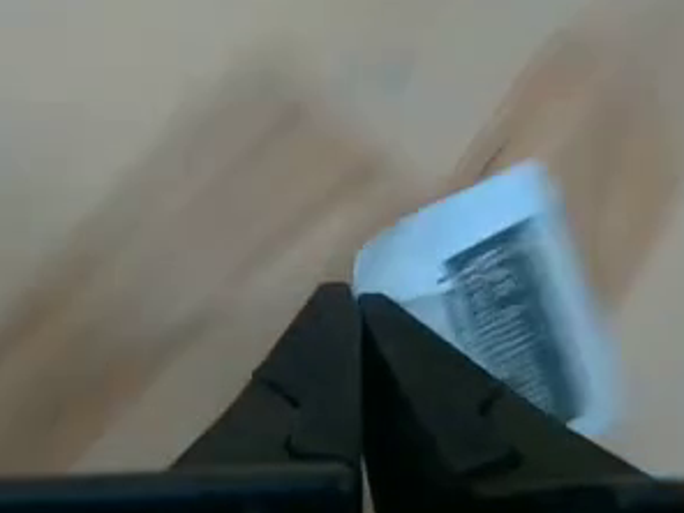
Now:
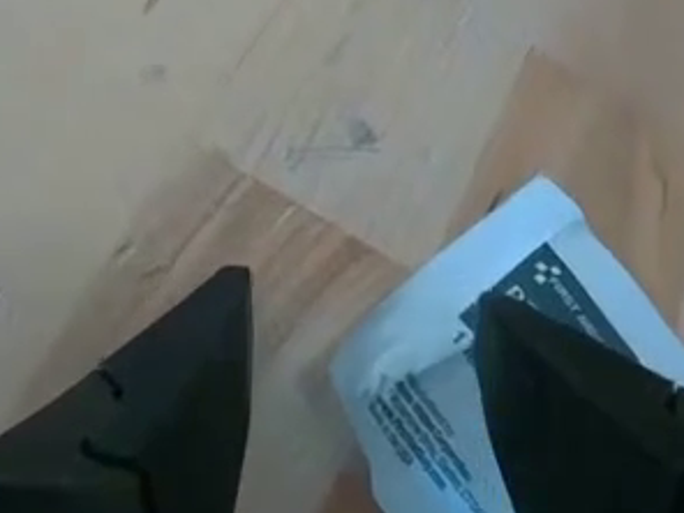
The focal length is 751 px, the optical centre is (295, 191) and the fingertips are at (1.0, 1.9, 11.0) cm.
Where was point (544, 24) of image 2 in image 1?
[574, 0]
